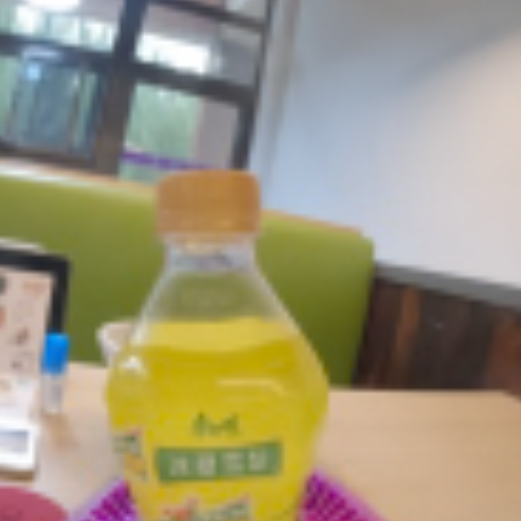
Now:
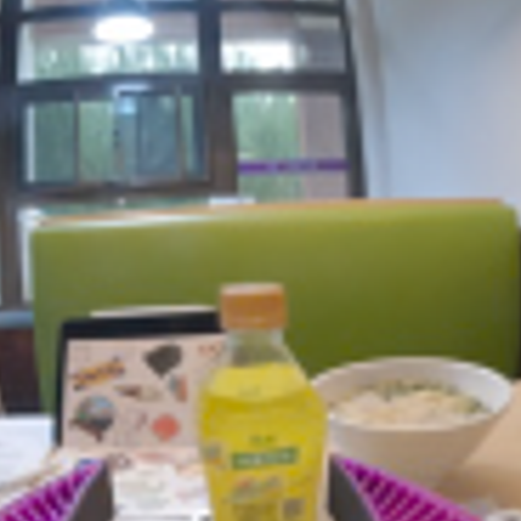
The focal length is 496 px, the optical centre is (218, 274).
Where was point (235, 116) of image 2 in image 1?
[133, 104]
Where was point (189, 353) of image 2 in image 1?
[14, 286]
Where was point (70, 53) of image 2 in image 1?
out of view
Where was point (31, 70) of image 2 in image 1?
out of view
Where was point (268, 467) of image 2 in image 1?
moved
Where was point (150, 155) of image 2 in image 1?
[42, 124]
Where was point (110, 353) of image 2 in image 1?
out of view
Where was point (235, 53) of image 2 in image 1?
[153, 47]
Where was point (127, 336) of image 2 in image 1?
out of view
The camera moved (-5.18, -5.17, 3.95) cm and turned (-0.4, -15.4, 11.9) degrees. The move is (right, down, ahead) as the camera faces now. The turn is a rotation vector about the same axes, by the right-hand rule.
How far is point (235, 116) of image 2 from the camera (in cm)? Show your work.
In image 1: (133, 104)
Lens distortion: too large to triangulate
Estimated depth ≈ 299.4 cm
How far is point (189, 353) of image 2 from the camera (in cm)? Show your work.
In image 1: (14, 286)
Lens distortion: too large to triangulate
Estimated depth ≈ 62.3 cm
